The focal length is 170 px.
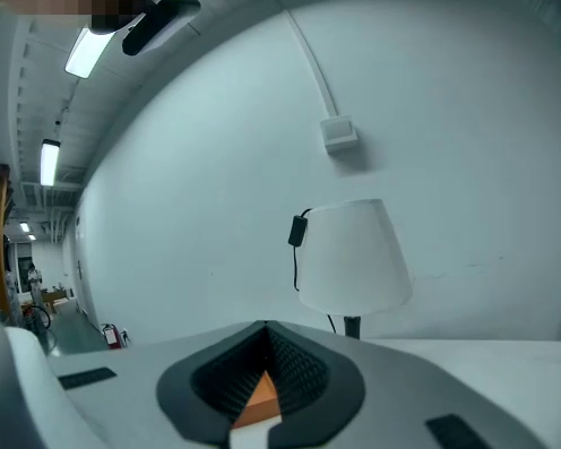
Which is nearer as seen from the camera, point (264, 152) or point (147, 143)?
point (264, 152)

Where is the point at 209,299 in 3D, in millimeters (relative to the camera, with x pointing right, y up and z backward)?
(-282, -301, -616)

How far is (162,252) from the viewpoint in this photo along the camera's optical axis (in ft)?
2.417

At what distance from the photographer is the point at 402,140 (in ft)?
1.313

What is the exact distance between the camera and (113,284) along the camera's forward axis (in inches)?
40.93

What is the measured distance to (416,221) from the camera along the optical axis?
38.7cm

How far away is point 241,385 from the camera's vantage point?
71 millimetres

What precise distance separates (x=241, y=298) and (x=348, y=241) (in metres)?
0.458

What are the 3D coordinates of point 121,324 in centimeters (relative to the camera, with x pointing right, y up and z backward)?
(-142.1, -89.2, -102.0)

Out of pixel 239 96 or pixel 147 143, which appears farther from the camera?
pixel 147 143

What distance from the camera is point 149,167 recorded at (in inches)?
31.89

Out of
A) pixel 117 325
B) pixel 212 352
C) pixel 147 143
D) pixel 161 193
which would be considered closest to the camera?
pixel 212 352

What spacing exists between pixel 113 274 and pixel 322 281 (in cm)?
168.9

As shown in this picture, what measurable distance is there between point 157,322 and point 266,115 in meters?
1.193

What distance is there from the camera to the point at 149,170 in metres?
0.807

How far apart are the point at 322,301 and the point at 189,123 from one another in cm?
90.2

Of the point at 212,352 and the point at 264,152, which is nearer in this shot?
the point at 212,352

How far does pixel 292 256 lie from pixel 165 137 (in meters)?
0.912

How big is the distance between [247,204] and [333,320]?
1.488ft

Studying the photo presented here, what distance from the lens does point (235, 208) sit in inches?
22.77

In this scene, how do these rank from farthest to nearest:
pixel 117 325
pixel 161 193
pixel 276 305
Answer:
pixel 117 325
pixel 161 193
pixel 276 305

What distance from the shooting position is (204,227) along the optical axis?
2.070 ft

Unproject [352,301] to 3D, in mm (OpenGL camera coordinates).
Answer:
(105, -109, -225)
